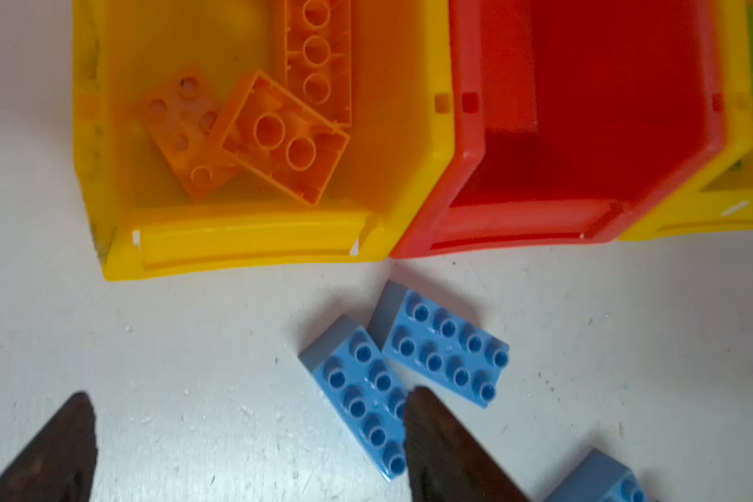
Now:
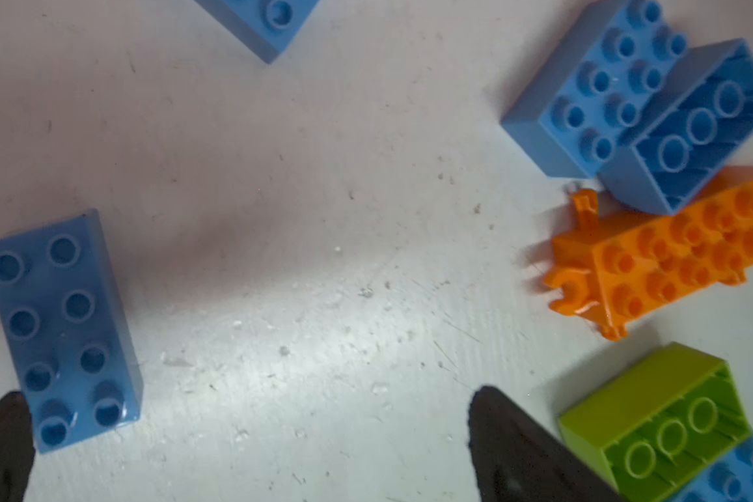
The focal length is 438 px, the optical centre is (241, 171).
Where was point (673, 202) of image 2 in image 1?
out of view
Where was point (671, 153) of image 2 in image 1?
out of view
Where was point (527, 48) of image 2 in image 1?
[547, 474]
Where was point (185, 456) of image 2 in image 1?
out of view
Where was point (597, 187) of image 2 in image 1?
out of view
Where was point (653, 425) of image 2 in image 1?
out of view
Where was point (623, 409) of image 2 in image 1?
out of view
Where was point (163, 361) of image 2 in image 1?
out of view
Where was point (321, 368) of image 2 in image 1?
out of view
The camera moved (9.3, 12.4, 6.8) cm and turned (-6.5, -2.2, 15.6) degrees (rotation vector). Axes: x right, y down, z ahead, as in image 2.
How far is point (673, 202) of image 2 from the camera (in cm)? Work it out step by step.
Same point in image 1: out of view, so can't triangulate
Depth ≈ 16.7 cm
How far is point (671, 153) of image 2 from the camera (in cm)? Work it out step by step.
Same point in image 1: out of view, so can't triangulate
Depth ≈ 17.0 cm
